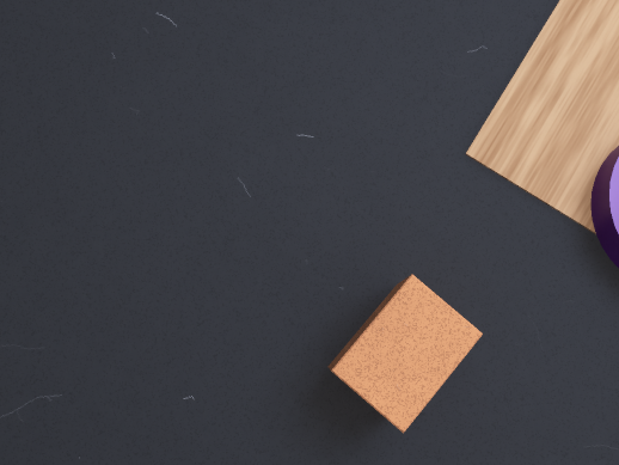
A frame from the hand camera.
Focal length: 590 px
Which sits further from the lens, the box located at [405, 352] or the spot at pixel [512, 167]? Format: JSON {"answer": "spot at pixel [512, 167]"}
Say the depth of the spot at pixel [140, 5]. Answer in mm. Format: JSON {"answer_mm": 404}
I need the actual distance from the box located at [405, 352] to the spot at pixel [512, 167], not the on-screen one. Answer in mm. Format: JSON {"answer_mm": 154}
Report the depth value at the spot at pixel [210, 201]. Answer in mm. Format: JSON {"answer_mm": 378}
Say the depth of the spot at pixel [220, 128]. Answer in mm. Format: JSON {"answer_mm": 387}
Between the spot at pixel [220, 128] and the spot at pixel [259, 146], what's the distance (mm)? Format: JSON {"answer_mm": 28}
